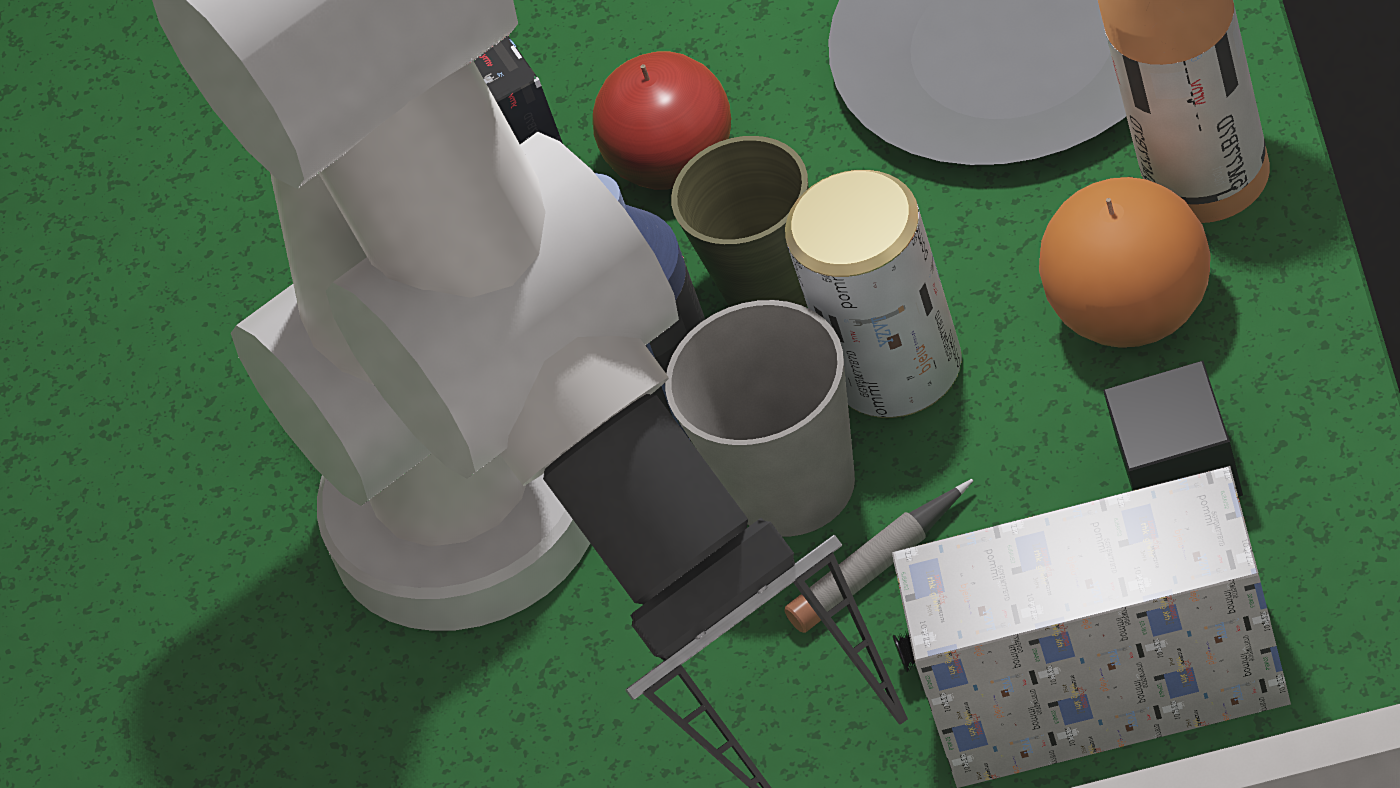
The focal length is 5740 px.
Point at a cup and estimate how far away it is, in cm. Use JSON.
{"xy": [768, 411], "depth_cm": 284.6}
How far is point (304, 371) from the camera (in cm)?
270.6
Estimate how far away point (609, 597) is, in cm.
282.8
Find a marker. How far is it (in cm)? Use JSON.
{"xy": [873, 557], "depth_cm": 278.8}
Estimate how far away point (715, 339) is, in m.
2.81
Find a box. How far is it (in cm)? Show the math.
Pixel: (1091, 627)
Edges: (918, 671), (1260, 585)
Size in pixels = sqrt((1260 - 918)^2 + (671 - 585)^2) = 353 px
Real size: about 16.1 cm
Distance from the camera = focal length * real size / size in pixels = 5740 * 16.1 / 353 = 261.8 cm
